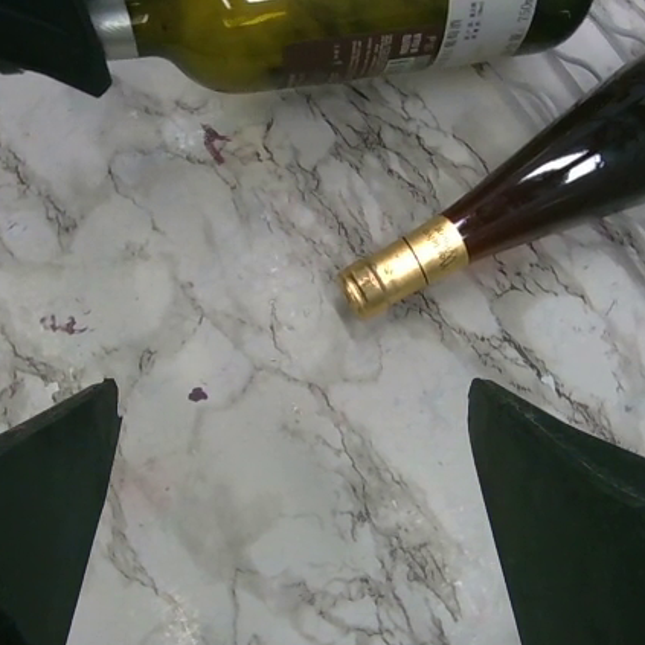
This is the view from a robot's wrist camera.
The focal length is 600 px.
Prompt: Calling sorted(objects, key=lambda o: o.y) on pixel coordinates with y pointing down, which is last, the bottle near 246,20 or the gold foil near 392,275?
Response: the gold foil

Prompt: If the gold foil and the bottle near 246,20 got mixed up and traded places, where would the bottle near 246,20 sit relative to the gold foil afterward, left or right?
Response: right

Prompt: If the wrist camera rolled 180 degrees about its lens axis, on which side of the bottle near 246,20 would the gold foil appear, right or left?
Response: left

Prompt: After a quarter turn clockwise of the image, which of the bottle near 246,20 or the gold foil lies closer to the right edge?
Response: the bottle

